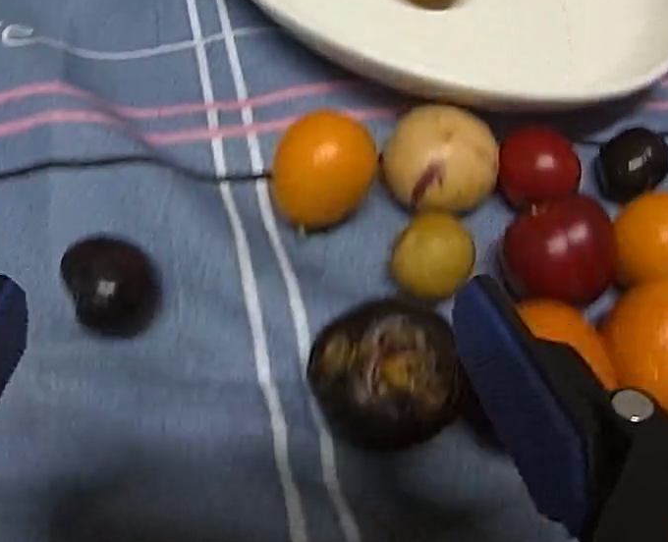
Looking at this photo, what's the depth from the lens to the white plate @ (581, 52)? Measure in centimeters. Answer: The white plate @ (581, 52) sits about 26.1 cm away.
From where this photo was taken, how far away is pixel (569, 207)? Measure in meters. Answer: I'd say 0.181 m.
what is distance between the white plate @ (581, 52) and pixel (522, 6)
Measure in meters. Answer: They're about 0.040 m apart.
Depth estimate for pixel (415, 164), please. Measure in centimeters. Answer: 19.9 cm or so.
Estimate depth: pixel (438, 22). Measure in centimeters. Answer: Around 26.1 cm.
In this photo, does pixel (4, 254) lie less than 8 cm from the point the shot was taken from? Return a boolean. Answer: false
